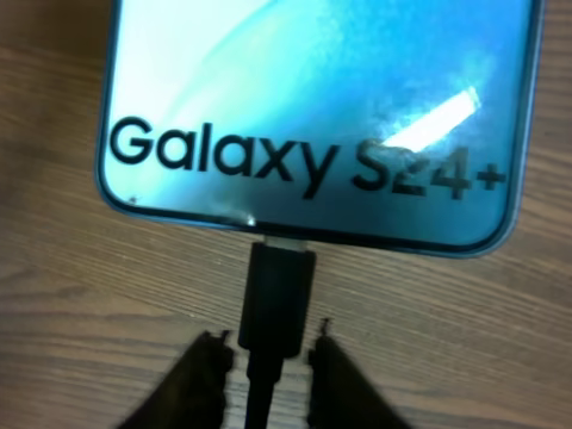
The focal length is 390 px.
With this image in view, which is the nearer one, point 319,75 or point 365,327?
point 319,75

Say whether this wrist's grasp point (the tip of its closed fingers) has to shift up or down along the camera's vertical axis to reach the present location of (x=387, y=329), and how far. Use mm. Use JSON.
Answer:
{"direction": "down", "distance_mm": 40}

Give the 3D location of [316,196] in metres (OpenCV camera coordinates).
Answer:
(0.005, -0.003, 0.070)

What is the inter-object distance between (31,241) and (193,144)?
0.904 ft

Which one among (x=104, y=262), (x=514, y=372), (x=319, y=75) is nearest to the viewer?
(x=319, y=75)

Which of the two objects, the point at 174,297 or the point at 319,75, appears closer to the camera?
the point at 319,75

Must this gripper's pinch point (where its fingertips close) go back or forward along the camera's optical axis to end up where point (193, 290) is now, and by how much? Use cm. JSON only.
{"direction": "forward", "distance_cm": 17.4}

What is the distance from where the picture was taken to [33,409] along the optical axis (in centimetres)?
28.1

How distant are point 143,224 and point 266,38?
0.759 feet

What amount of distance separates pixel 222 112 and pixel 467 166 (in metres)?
0.045

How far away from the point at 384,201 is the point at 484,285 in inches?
8.41

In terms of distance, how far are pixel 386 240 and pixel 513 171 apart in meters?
0.025

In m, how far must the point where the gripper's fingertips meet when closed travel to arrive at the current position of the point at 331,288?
0.167

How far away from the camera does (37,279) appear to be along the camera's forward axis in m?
0.283

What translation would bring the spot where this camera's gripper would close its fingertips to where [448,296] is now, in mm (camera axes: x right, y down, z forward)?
(107, 18, 155)

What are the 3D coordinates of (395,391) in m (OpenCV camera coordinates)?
(0.071, 0.115, 0.252)

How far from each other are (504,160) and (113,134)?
73 mm

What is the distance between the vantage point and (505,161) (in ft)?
0.229

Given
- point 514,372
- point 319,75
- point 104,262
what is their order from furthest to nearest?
point 104,262 > point 514,372 > point 319,75

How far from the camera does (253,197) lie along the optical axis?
0.071 m

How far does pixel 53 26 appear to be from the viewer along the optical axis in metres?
0.286

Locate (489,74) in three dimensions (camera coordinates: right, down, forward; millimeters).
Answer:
(35, -24, 68)

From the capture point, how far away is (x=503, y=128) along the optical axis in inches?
2.73

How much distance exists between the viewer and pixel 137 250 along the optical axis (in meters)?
0.274

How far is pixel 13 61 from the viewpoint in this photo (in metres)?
0.289

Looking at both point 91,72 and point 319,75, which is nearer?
point 319,75

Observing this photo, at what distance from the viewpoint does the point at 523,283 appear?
245 millimetres
